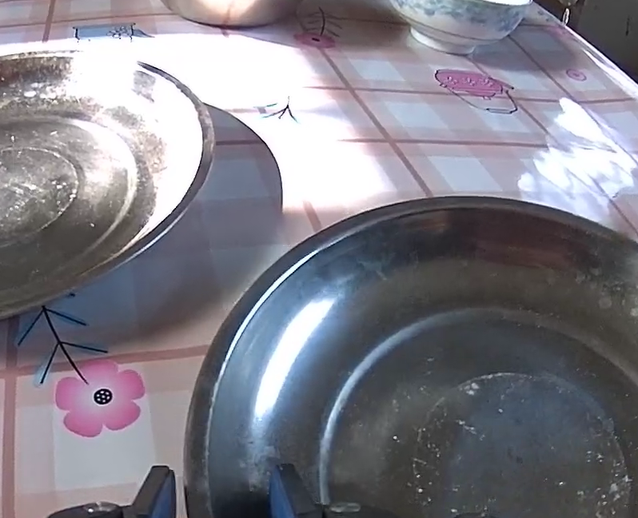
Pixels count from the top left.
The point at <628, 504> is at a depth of 179 millimetres.
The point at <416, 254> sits 222 millimetres from the camera.
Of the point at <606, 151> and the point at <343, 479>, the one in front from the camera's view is the point at <343, 479>.
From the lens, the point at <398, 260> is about 219 millimetres away.
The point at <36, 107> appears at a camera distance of 316 millimetres.
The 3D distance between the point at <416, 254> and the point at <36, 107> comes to 238 millimetres.
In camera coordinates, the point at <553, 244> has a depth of 229 millimetres.
